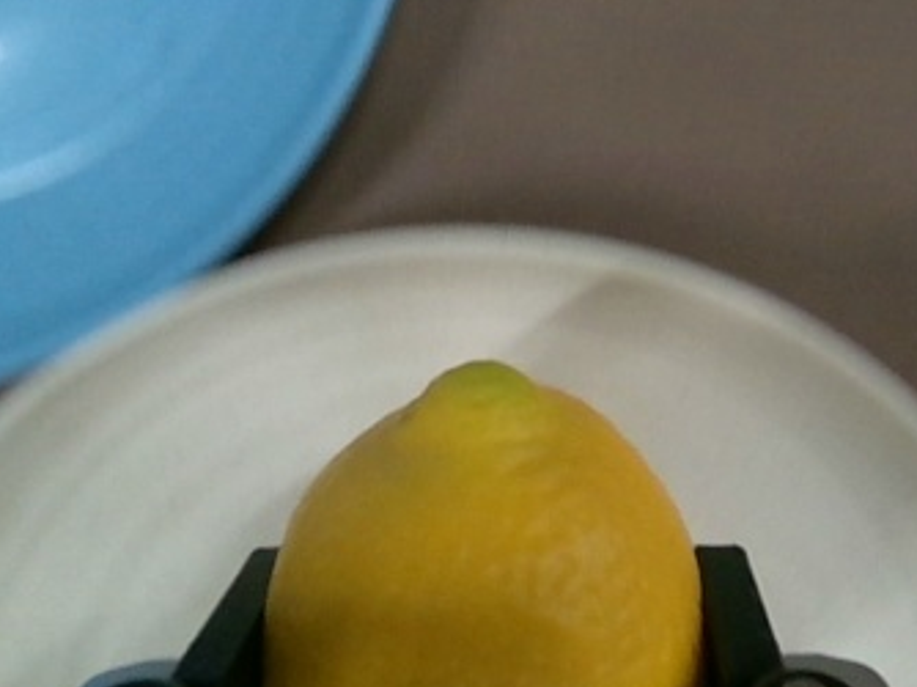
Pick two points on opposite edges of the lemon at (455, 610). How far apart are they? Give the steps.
Actual size ≈ 5.4 cm
Endpoints: (267, 610), (698, 610)
Apparent size = 698 - 267 = 431 px
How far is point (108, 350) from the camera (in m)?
0.17
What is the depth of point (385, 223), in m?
0.20
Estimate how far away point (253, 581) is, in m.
0.14
